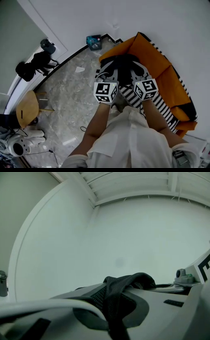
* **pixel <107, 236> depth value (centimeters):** 99.9
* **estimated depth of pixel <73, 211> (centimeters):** 89.4
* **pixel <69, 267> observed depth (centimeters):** 98.0
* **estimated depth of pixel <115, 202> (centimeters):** 120.6
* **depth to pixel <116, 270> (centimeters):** 79.8
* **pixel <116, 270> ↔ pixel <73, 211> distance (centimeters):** 123.9
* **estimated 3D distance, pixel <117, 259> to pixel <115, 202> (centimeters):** 143.4
